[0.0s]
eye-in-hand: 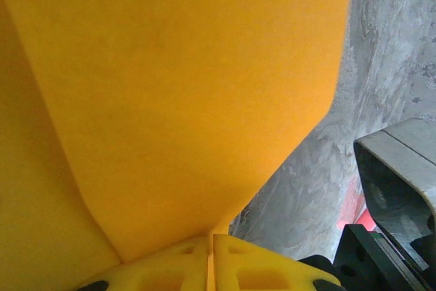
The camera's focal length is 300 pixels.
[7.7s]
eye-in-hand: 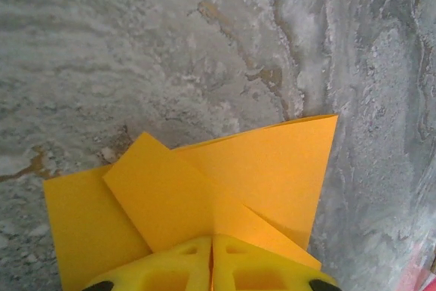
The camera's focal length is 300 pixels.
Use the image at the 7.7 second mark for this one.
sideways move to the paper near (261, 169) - right 1.7 cm
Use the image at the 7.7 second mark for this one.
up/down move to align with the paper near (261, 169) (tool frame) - up 2.3 cm
